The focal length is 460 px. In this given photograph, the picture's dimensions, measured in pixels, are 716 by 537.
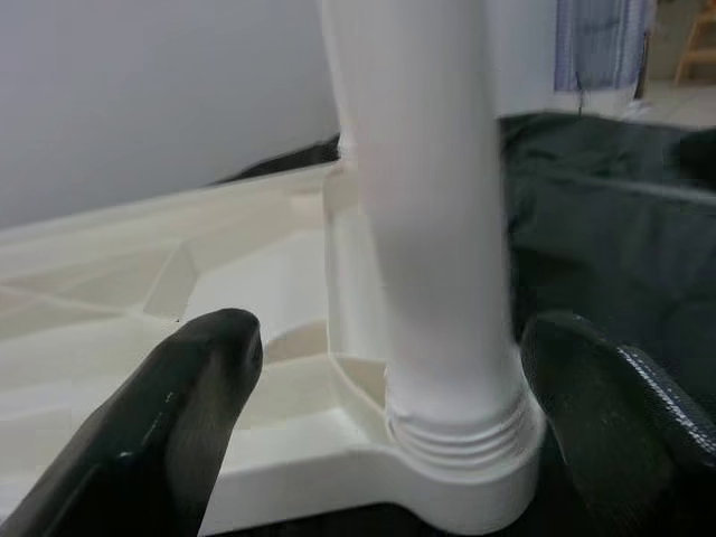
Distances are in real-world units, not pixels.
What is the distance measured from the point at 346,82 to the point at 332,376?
13.3 centimetres

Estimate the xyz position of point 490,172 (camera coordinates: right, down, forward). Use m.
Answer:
(0.036, -0.026, 0.126)

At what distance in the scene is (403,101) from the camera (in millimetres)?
114

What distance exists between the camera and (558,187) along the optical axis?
1.388 ft

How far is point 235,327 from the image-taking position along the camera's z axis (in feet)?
0.302

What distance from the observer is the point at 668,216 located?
0.344 meters

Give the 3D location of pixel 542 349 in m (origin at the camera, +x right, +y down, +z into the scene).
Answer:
(0.037, 0.017, 0.094)

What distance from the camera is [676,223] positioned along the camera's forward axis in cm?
33.2

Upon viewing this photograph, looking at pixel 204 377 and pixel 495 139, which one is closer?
pixel 204 377

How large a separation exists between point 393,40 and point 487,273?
6.9 cm

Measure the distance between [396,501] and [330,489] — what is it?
0.088ft

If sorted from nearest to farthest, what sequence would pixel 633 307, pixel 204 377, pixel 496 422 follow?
pixel 204 377 < pixel 496 422 < pixel 633 307

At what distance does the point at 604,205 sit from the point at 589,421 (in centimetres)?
35.0

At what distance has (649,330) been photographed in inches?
9.57

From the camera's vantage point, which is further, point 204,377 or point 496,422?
point 496,422

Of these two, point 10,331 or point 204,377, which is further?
point 10,331

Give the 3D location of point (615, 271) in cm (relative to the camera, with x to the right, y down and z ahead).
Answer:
(16.6, 0.2, 29.4)

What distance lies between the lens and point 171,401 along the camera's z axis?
0.066 metres

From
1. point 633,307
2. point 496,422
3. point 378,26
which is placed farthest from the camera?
point 633,307

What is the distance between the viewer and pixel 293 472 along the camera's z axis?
0.182 meters

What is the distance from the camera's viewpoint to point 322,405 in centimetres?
20.1

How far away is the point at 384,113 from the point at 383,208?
1.03 inches

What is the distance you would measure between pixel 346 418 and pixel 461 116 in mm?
130
